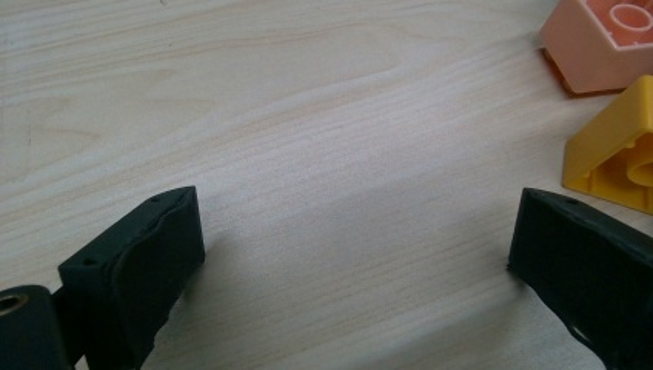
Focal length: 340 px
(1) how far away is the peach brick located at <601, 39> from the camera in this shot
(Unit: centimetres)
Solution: 10.5 centimeters
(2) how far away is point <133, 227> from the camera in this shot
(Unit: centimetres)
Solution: 6.7 centimeters
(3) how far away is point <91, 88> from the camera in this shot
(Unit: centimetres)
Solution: 12.8 centimeters
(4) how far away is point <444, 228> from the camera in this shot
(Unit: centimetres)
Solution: 10.1 centimeters
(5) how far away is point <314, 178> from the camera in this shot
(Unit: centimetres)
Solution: 10.9 centimeters
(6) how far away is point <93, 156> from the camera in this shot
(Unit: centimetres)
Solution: 11.4 centimeters
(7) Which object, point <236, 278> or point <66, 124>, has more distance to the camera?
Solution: point <66, 124>
